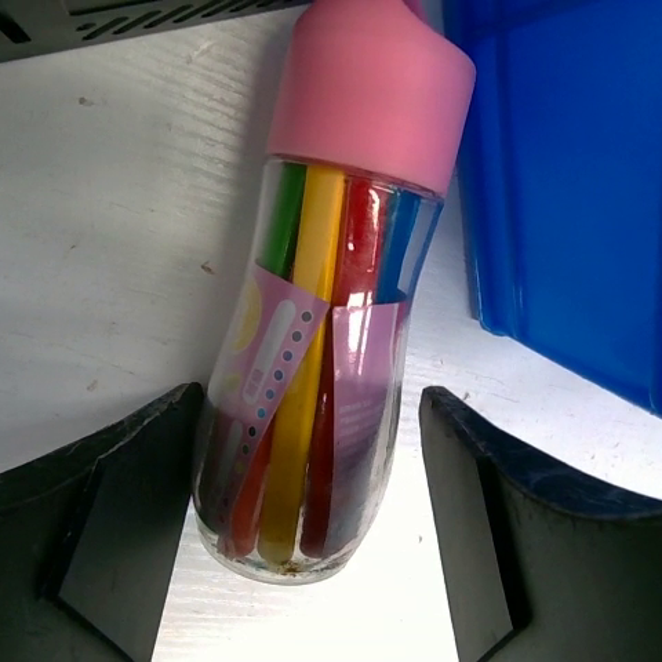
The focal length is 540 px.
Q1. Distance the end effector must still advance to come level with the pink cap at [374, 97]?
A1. 2.6cm

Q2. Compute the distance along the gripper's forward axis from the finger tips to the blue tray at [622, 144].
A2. 0.7cm

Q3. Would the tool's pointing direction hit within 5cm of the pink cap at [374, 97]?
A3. no

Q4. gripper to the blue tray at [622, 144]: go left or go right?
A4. right

